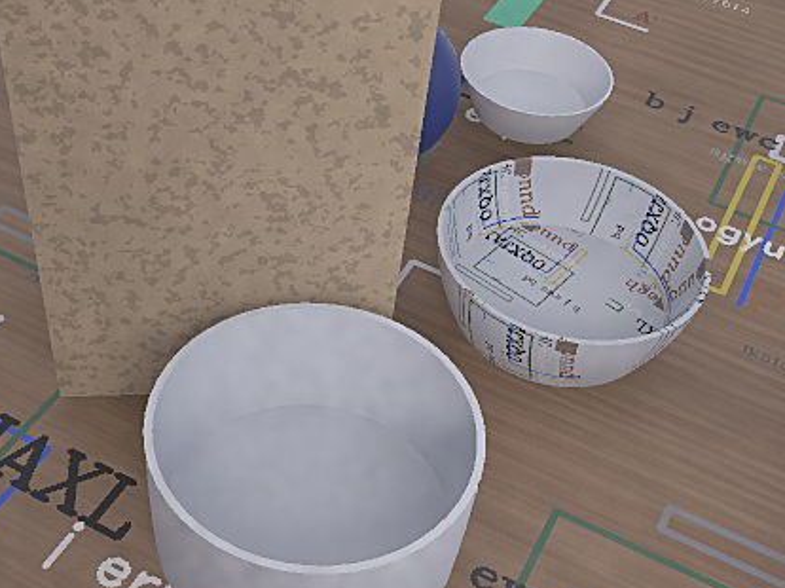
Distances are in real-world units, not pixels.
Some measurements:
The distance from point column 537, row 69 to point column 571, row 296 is 13.2 centimeters.
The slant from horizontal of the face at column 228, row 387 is 89 degrees.
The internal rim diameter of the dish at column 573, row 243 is 8.3 centimeters.
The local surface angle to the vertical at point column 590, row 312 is 90 degrees.
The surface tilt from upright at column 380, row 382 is 1 degree.
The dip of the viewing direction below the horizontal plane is 45 degrees.
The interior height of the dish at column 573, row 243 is 2.4 centimeters.
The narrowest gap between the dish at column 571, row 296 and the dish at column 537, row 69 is 3.8 centimeters.
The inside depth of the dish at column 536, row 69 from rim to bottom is 1.5 centimeters.
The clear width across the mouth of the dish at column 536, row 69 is 5.7 centimeters.
